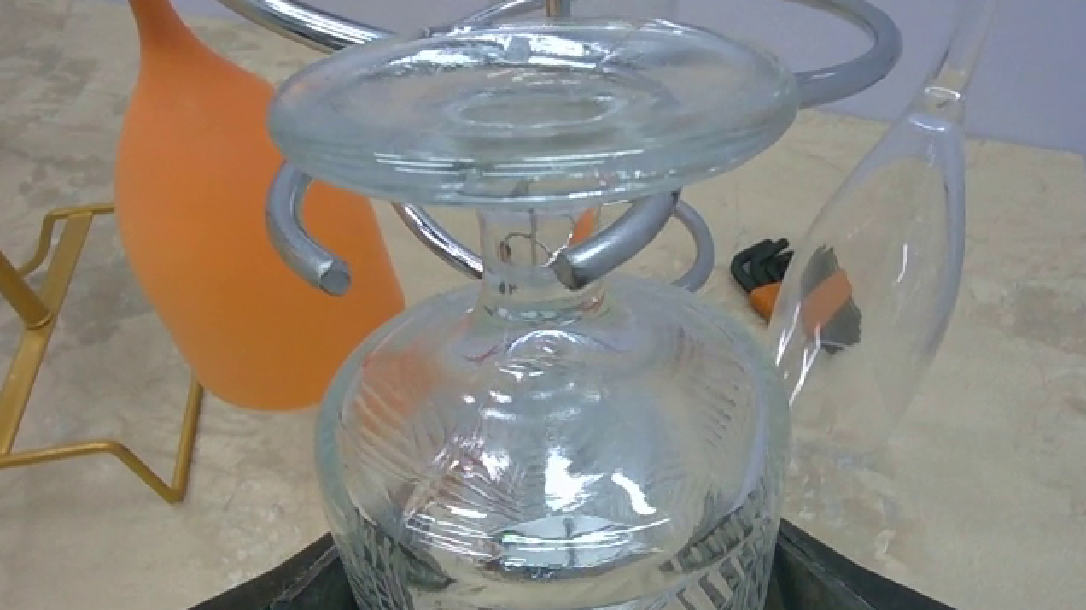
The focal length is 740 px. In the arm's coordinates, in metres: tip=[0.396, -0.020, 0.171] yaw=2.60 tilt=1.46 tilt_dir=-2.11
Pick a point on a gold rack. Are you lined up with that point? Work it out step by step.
Gold rack: pixel (36, 306)
Going straight down, the gripper lands at: (571, 500)
Offset right in the picture ≈ -0.233 m
Offset up in the picture ≈ 0.142 m
Picture right, in the arm's axes = (cos(yaw), sin(yaw)) = (cos(2.60), sin(2.60)) = (-0.857, 0.516)
Picture up, in the arm's axes = (-sin(yaw), cos(yaw)) = (-0.516, -0.857)
Move = offset right × picture right + offset up × picture up = -0.233 × (-0.857, 0.516) + 0.142 × (-0.516, -0.857) = (0.126, -0.242) m
Goal = tip + move = (0.396, -0.020) + (0.126, -0.242) = (0.522, -0.262) m
Distance to move = √(0.126² + (-0.242)²) = 0.273 m
Lined up (within 0.02 m)? 0.273 ≥ 0.02, so no
